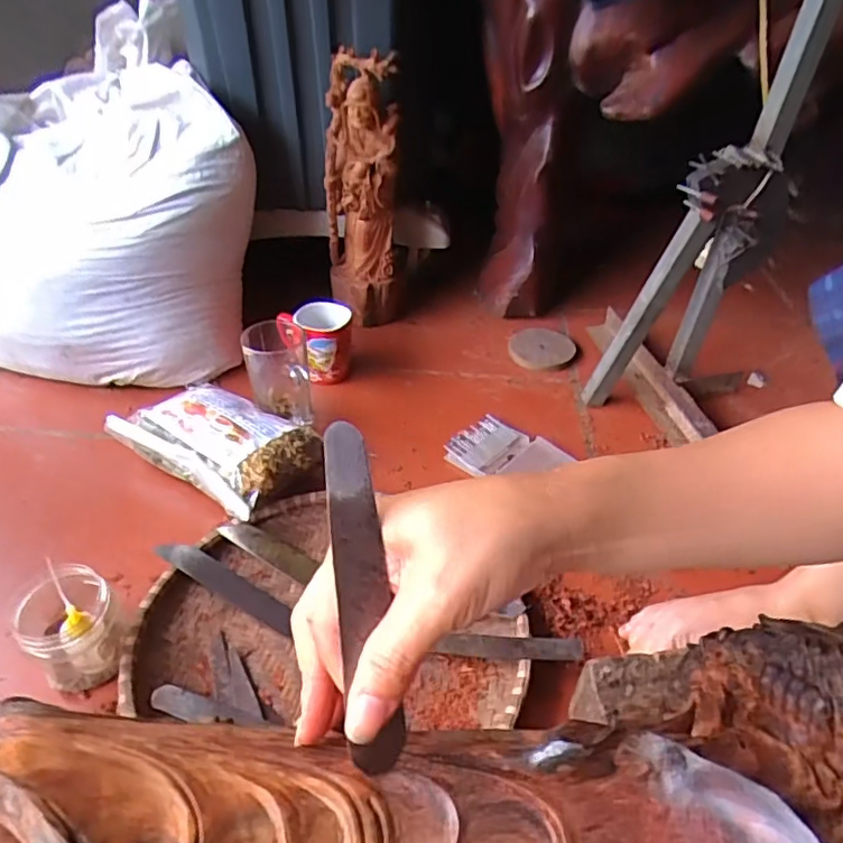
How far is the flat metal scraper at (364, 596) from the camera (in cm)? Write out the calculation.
Opposite edges: (348, 423), (381, 774)
True size ≈ 13.7 cm
Size in the image = √((381 - 348)² + (774 - 423)²) = 353 px
Focal length ≈ 640 px
Distance from the camera = focal length · true size / size in the image = 640 · 13.7 / 353 = 24.8 cm
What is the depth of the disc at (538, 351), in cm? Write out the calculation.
Opposite edges: (507, 348), (577, 348)
True size ≈ 10.4 cm
Size in the image = 577 - 507 = 70 px
Distance from the camera = focal length · true size / size in the image = 640 · 10.4 / 70 = 95.1 cm
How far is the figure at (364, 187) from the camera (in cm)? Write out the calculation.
Opposite edges: (358, 54), (367, 327)
True size ≈ 40.7 cm
Size in the image = √((367 - 358)² + (327 - 54)²) = 273 px
Distance from the camera = focal length · true size / size in the image = 640 · 40.7 / 273 = 95.4 cm
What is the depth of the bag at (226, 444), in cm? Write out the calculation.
Opposite edges: (108, 415), (301, 493)
True size ≈ 23.9 cm
Size in the image = √((301 - 108)² + (493 - 415)²) = 208 px
Distance from the camera = focal length · true size / size in the image = 640 · 23.9 / 208 = 73.5 cm
